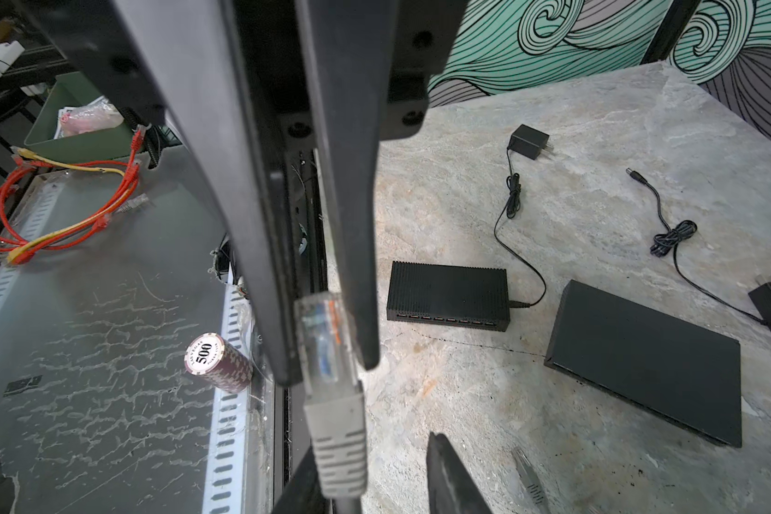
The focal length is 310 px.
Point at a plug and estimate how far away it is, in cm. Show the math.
Position in the image: (322, 331)
Edges: (323, 291), (342, 499)
Size in pixels = sqrt((342 - 323)^2 + (499 - 291)^2) = 209 px
Actual size: about 4.4 cm
Depth = focal length * actual size / size in pixels = 310 * 4.4 / 209 = 6.5 cm
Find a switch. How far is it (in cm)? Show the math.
Position in the image: (447, 288)
Edges: (389, 289), (520, 301)
Size in pixels = sqrt((520 - 389)^2 + (301 - 289)^2) = 132 px
Actual size: about 15.7 cm
Depth = focal length * actual size / size in pixels = 310 * 15.7 / 132 = 36.9 cm
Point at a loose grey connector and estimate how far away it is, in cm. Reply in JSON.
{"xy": [529, 474], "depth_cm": 29.4}
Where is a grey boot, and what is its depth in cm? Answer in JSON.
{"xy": [339, 440], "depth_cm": 6.7}
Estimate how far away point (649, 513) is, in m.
0.272
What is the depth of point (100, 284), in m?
0.452
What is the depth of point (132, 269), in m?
0.462
